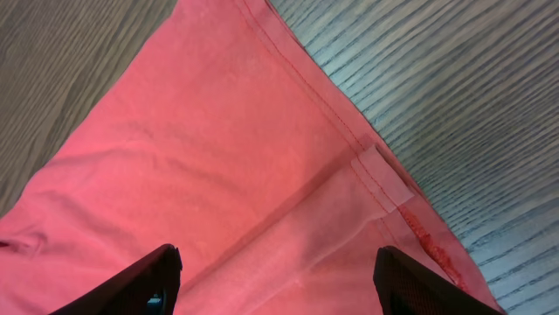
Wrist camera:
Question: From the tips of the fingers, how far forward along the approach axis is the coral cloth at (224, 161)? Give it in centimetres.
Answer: Close to 12.7 centimetres.

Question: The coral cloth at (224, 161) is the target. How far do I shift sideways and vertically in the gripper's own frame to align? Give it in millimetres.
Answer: It's 42 millimetres to the left and 24 millimetres down.

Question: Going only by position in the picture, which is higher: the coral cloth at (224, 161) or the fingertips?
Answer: In the picture, the coral cloth at (224, 161) appears higher than the fingertips.

